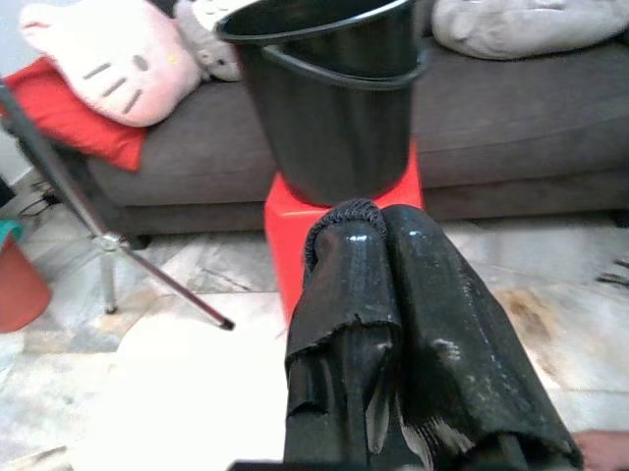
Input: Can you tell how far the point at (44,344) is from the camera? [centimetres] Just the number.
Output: 115.1
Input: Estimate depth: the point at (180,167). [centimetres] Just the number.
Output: 104.5
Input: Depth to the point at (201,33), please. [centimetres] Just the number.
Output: 109.6
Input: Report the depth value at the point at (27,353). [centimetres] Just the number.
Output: 113.8
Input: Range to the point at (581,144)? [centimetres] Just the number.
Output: 86.5
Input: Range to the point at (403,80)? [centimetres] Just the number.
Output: 53.7
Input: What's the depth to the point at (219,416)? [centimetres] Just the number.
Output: 89.0
